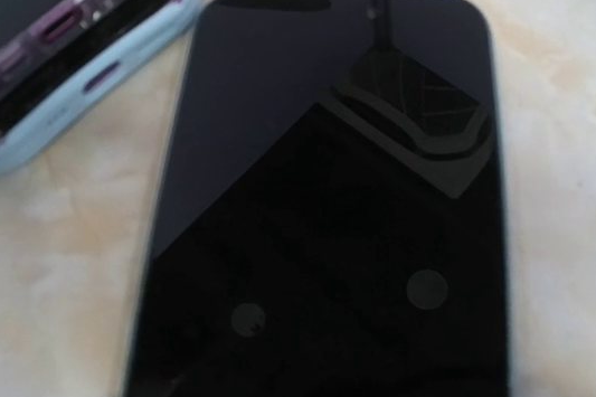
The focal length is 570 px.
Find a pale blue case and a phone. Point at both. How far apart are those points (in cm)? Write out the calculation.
Pale blue case: pixel (65, 106), depth ≈ 12.5 cm
Phone: pixel (325, 276), depth ≈ 10.6 cm
Offset in the image plane ≈ 6.7 cm
Depth offset = 12.5 - 10.6 = 1.9 cm
Distance = √(offset in the image plane² + depth offset²) = √(6.7² + 1.9²) = 7.0 cm
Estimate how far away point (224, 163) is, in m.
0.117
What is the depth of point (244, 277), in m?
0.107
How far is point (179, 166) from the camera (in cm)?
11.8
